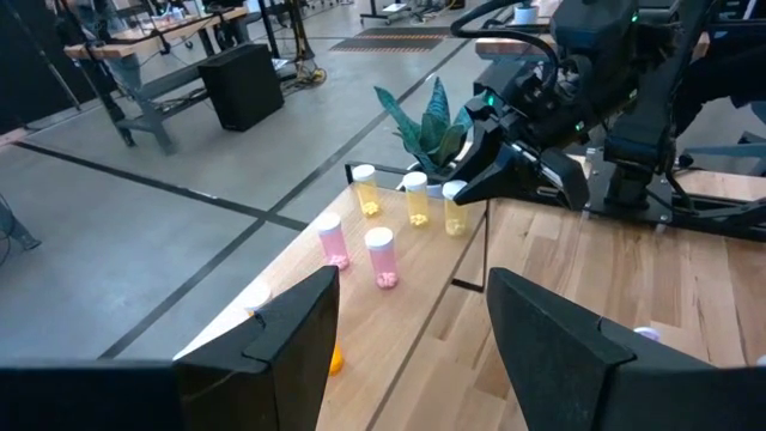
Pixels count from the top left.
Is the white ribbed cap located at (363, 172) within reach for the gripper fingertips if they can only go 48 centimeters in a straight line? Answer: yep
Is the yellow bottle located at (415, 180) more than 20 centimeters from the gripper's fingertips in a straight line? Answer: yep
